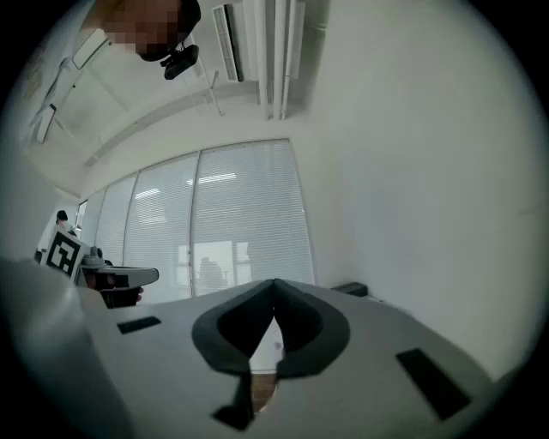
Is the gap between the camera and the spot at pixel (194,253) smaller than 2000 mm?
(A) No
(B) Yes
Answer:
B
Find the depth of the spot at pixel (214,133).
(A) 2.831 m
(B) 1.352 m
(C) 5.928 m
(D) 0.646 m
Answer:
B
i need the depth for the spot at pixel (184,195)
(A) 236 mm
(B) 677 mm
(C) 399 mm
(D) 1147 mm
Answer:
D
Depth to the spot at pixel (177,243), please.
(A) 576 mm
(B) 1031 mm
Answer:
B
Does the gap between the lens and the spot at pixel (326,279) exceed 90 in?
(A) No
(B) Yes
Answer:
A
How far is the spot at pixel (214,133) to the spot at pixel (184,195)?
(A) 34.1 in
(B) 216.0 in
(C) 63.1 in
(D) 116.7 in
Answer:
A
